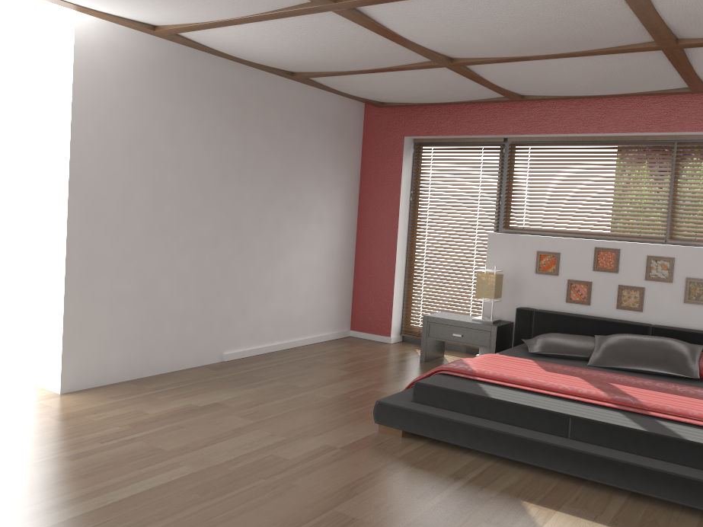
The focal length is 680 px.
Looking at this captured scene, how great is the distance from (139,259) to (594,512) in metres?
3.32

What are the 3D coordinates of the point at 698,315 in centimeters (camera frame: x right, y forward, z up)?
(268, 529, -40)

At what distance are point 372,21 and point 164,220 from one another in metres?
2.17

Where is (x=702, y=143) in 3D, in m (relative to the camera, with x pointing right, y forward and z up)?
(2.83, 5.48, 0.97)

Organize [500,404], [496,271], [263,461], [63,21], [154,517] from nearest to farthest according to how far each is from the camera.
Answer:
[154,517] < [263,461] < [500,404] < [63,21] < [496,271]

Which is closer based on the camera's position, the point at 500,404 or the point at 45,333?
the point at 500,404

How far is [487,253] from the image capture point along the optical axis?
6.22 meters

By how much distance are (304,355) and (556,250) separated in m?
2.40

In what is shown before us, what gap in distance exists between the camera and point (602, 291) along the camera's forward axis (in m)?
5.67

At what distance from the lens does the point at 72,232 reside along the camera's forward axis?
14.2ft

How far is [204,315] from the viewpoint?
5384 mm

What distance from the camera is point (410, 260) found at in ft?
23.0

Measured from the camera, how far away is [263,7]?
362 cm

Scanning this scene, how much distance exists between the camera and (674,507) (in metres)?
3.23

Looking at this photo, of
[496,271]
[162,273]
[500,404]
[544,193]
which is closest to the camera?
[500,404]

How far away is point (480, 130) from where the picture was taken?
633 cm

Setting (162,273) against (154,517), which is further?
(162,273)

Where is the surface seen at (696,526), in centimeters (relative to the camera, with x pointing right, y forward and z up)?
(153, 304, -116)

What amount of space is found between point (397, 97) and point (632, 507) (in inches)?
151

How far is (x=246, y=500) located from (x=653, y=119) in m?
4.45

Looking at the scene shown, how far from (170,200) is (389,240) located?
2599 millimetres

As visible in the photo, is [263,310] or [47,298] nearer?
[47,298]

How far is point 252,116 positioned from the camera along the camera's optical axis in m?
5.63
